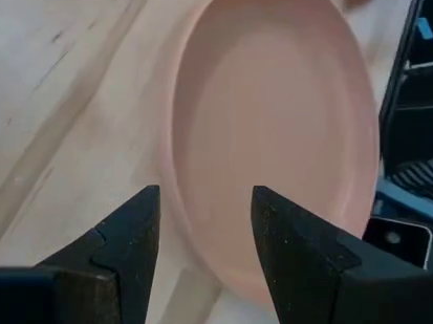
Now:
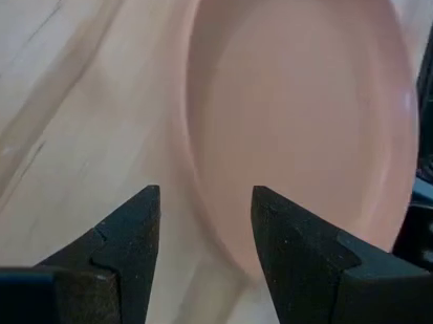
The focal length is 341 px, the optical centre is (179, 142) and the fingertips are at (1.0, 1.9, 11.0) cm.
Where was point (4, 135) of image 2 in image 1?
[18, 165]
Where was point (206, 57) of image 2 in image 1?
[190, 91]
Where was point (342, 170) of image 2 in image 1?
[311, 186]
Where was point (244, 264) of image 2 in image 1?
[219, 274]
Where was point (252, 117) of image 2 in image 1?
[230, 142]
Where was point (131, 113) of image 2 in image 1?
[125, 143]
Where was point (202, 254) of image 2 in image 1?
[185, 263]
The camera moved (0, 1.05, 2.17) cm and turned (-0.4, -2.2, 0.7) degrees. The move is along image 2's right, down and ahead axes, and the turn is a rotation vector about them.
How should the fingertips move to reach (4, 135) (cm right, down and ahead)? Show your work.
Same point in image 1: (18, 165)
Lens distortion: small
Corrected for the turn = (18, 165) rotated by (0.4, 2.2, -0.7) degrees = (34, 164)
Parallax in x = 34 - 4 = 30 px
Pixels from centre = 34 - 179 = -145 px
Depth = (focal length * move right - pixels from centre * move ahead) / parallax = (341 * 0 - (-145) * 2.17) / 30 = (0 - (-314.65)) / 30 = 314.65 / 30 = 10.5 cm
Right of the camera = (x - centre x) * depth / focal length = (4 - 179) * 10.5 / 341 = -5.4 cm
Down from the camera = (y - centre y) * depth / focal length = (135 - 142) * 10.5 / 341 = -0.2 cm
Offset = (right, down, depth) - fingertips = (-5.4, -0.2, 10.5) - (1.0, 1.9, 11.0) = (-6.4, -2.1, -0.5) cm
Between the fingers? no
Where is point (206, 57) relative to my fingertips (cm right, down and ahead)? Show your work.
Same point in image 1: (190, 91)
Lens distortion: small
Corrected for the turn = (190, 91) rotated by (0.4, 2.2, -0.7) degrees = (203, 88)
Parallax in y = 88 - 57 = 31 px
Pixels from centre = 88 - 142 = -54 px
Depth = (focal length * move down - pixels from centre * move ahead) / parallax = (341 * 1.05 - (-54) * 2.17) / 31 = (358.05 - (-117.18)) / 31 = 475.23 / 31 = 15.3 cm
Right of the camera = (x - centre x) * depth / focal length = (206 - 179) * 15.3 / 341 = 1.2 cm
Down from the camera = (y - centre y) * depth / focal length = (57 - 142) * 15.3 / 341 = -3.8 cm
Offset = (right, down, depth) - fingertips = (1.2, -3.8, 15.3) - (1.0, 1.9, 11.0) = (0.2, -5.7, 4.3) cm
Between the fingers? no
